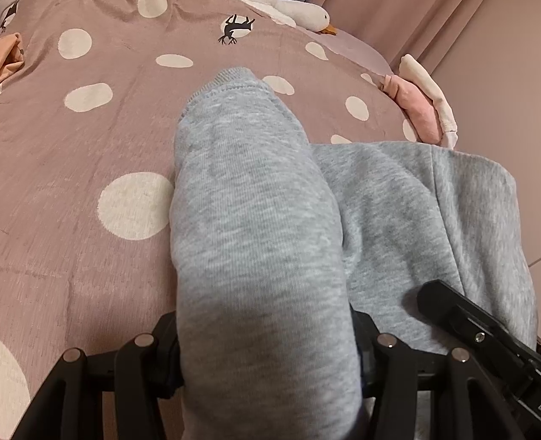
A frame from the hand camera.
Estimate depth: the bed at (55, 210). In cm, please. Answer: 15.3 centimeters
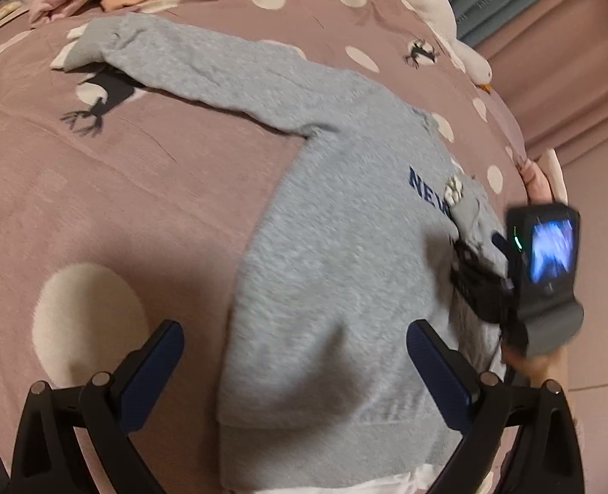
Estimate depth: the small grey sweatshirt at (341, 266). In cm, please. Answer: 18.2 centimeters
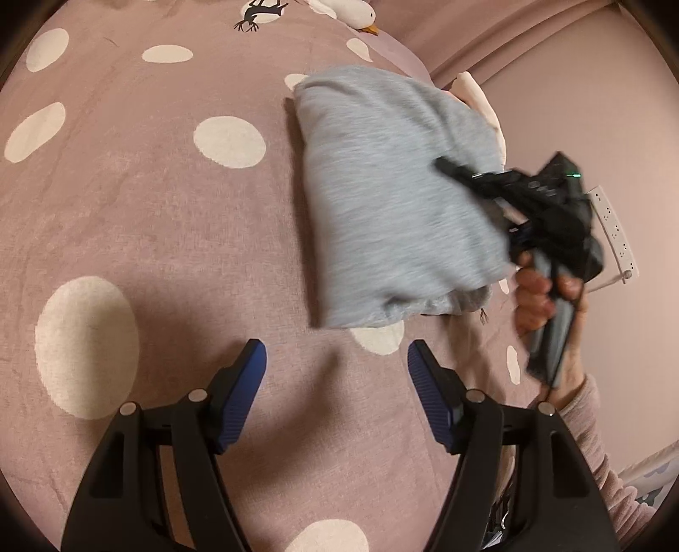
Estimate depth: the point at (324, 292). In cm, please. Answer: 15.8 centimeters
